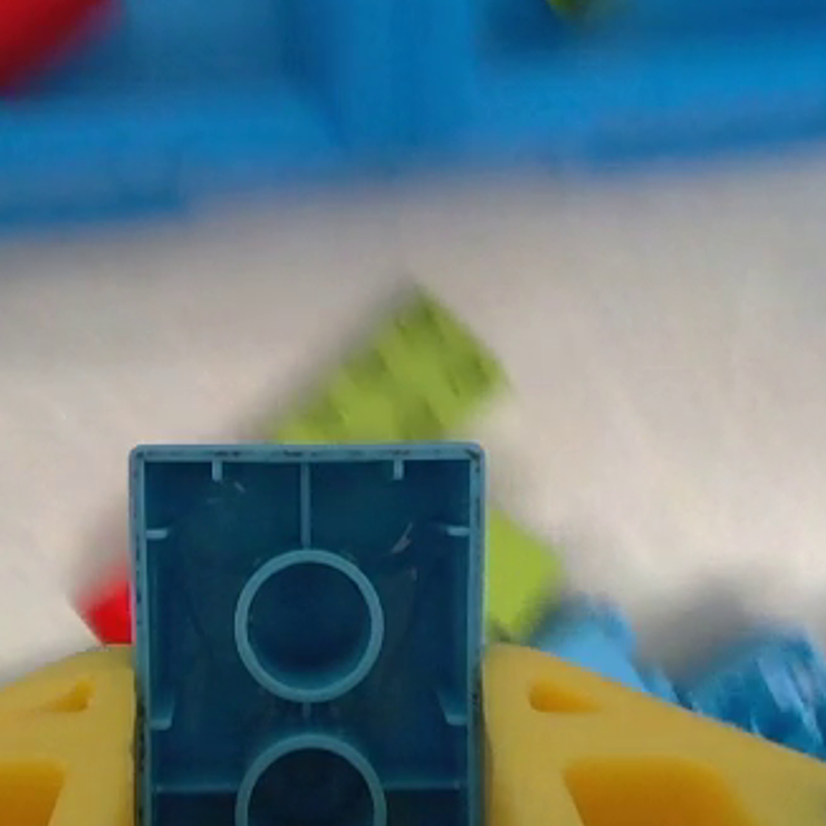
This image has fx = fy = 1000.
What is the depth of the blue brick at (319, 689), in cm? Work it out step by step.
Physical size ≈ 2.8 cm
Edges: (140, 689), (476, 689)
Size in the image = 476 − 140 = 336 px
Depth = focal length × physical size / size in the image = 1000 × 2.8 / 336 = 8.3 cm
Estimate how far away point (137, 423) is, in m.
0.240
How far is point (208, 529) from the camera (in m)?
0.085
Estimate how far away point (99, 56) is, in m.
0.252
